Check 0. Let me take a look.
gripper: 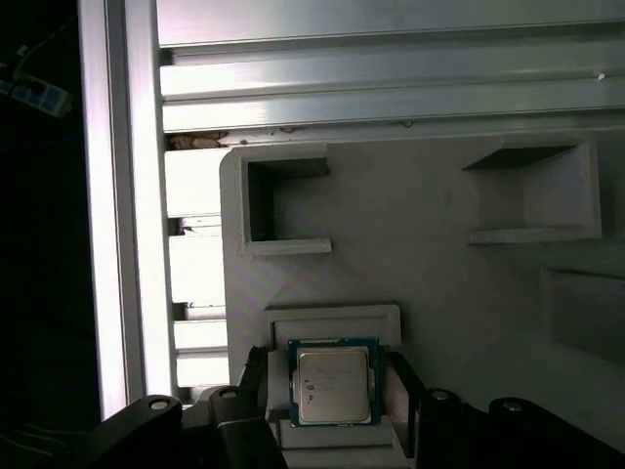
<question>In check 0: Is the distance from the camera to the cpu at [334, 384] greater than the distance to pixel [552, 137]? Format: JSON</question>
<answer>{"result": true}</answer>
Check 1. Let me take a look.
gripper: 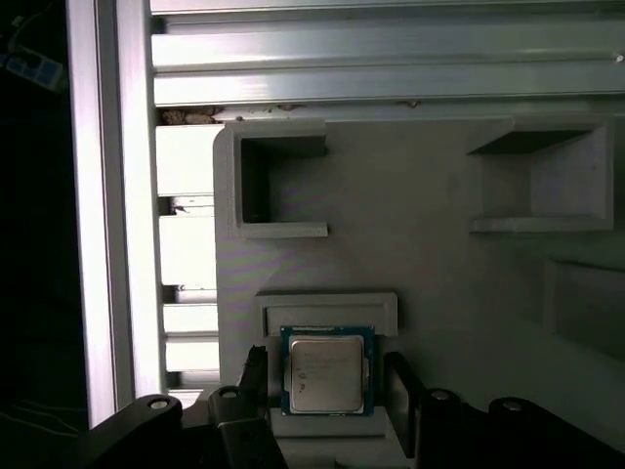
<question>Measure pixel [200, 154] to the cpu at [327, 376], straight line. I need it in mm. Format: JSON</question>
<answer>{"result_mm": 109}</answer>
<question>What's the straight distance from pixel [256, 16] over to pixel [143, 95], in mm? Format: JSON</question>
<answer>{"result_mm": 61}</answer>
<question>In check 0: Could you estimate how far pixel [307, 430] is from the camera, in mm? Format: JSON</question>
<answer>{"result_mm": 164}</answer>
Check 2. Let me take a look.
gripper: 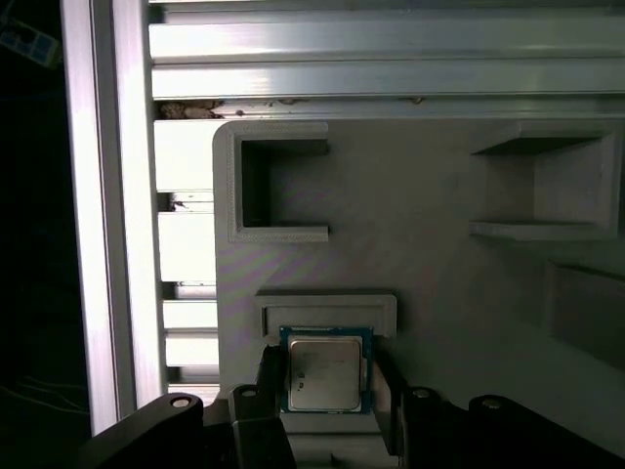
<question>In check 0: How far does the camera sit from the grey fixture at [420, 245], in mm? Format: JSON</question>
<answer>{"result_mm": 172}</answer>
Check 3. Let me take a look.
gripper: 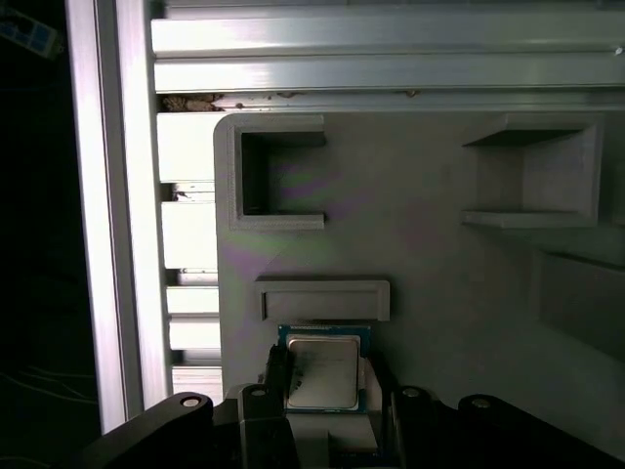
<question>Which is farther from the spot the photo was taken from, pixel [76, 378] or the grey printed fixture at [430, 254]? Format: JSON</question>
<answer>{"result": "pixel [76, 378]"}</answer>
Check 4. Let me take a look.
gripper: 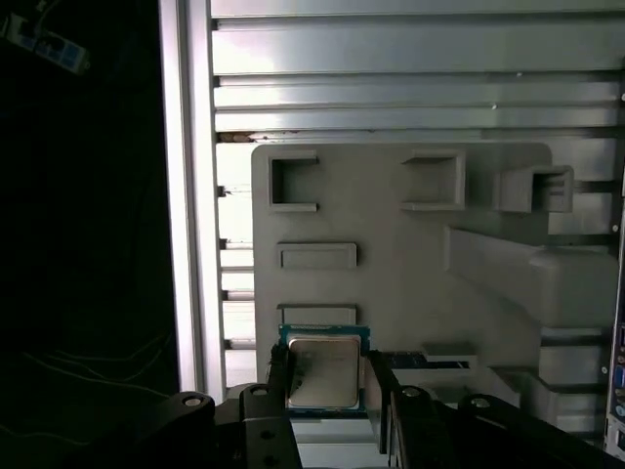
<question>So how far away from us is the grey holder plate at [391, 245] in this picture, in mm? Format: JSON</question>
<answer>{"result_mm": 285}</answer>
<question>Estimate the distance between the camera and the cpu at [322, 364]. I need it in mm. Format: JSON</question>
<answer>{"result_mm": 158}</answer>
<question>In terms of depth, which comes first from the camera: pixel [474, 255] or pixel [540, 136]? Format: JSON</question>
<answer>{"result": "pixel [474, 255]"}</answer>
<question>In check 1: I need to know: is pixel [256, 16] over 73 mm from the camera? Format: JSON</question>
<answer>{"result": true}</answer>
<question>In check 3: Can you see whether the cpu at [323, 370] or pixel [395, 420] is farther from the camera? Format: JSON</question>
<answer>{"result": "cpu at [323, 370]"}</answer>
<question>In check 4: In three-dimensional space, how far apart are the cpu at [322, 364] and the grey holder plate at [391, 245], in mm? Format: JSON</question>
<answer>{"result_mm": 147}</answer>
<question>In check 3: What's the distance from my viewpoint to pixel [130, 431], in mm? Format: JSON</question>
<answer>{"result_mm": 90}</answer>
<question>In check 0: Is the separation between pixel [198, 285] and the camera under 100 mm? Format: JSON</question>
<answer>{"result": false}</answer>
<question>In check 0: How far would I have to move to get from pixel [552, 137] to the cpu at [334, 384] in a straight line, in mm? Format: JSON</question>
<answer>{"result_mm": 124}</answer>
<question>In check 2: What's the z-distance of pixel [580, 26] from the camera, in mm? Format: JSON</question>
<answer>{"result_mm": 161}</answer>
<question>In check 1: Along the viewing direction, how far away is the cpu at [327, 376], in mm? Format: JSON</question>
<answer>{"result_mm": 154}</answer>
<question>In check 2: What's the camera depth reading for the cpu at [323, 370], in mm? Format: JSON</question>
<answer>{"result_mm": 156}</answer>
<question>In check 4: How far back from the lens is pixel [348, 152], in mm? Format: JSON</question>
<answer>{"result_mm": 279}</answer>
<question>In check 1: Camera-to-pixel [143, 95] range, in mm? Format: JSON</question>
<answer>{"result_mm": 171}</answer>
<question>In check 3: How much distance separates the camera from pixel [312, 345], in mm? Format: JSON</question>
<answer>{"result_mm": 156}</answer>
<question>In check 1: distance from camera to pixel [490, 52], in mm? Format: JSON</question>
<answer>{"result_mm": 168}</answer>
